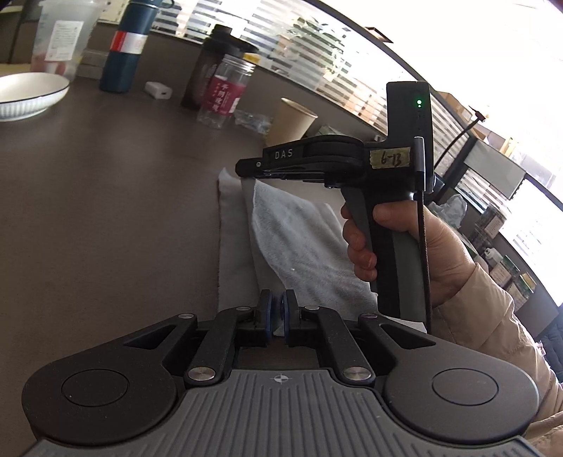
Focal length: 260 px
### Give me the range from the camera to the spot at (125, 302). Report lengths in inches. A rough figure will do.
5 in

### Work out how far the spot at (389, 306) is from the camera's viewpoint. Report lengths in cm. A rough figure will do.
19 cm

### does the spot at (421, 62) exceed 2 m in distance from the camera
yep

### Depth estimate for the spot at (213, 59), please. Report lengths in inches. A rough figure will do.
16 in

